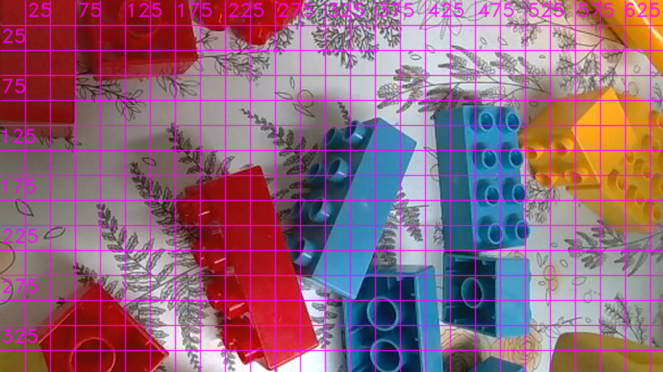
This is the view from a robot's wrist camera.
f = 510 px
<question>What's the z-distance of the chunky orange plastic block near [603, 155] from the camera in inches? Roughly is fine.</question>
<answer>9 inches.</answer>
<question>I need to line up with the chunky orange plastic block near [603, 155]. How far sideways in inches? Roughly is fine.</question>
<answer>6 inches right.</answer>
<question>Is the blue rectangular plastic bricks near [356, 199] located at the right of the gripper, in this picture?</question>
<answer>Yes.</answer>
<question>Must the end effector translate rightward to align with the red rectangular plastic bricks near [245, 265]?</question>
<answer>No.</answer>
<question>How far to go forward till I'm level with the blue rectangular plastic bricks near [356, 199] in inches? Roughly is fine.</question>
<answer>3 inches.</answer>
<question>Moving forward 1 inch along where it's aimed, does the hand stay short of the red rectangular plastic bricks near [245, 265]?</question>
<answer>Yes.</answer>
